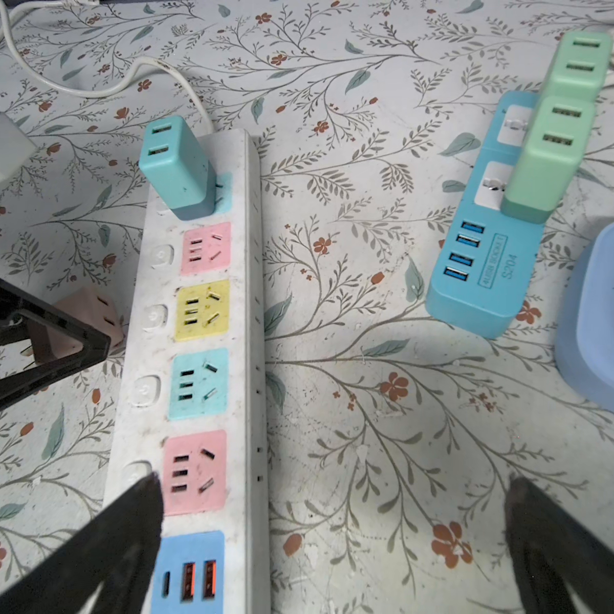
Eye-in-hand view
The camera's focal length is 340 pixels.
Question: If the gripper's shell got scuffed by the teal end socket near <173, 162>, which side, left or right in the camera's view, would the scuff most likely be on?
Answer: Left.

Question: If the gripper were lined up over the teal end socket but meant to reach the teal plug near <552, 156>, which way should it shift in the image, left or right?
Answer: Right.

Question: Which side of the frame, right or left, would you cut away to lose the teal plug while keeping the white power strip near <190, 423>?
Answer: Right.

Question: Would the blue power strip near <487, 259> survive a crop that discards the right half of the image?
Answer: No.

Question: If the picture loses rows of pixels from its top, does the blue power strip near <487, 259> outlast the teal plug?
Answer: Yes.

